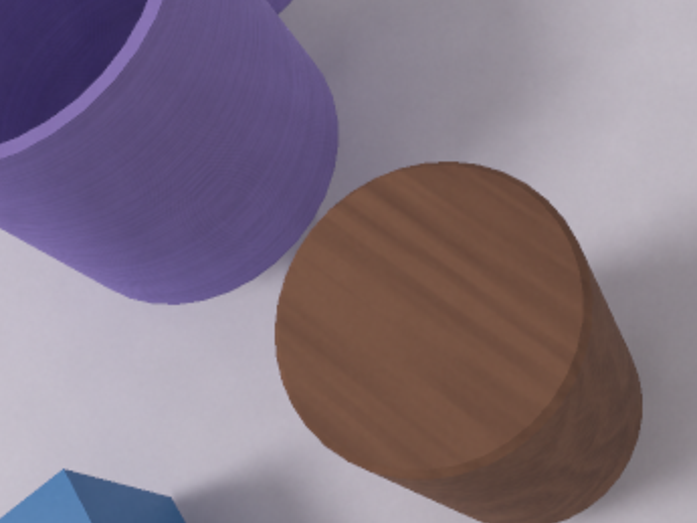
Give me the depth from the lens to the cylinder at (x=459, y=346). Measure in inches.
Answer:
6.6 inches
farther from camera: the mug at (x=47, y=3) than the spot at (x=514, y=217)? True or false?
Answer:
true
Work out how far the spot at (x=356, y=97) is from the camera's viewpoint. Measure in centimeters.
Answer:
27.7 centimeters
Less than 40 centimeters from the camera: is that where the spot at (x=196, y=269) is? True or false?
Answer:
true
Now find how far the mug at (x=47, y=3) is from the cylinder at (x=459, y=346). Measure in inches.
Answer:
6.2 inches
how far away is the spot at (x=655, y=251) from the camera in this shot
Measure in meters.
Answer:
0.237 meters
